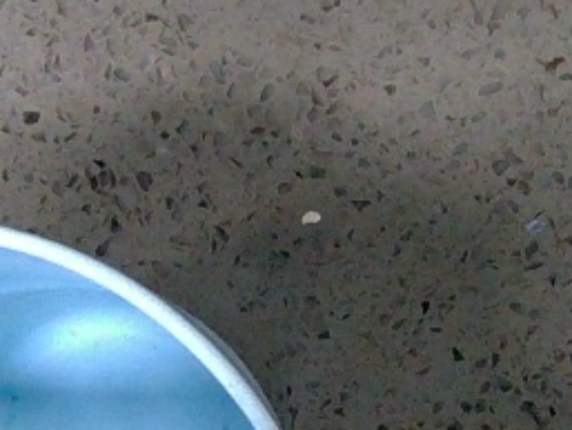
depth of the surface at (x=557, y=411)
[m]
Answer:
0.151 m.
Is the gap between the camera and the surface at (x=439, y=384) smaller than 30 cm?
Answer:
Yes.
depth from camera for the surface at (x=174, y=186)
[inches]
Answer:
6.2 in.
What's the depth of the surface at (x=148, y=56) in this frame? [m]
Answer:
0.159 m.
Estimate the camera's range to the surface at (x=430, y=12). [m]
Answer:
0.158 m.
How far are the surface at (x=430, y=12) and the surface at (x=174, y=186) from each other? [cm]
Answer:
5.3 cm.
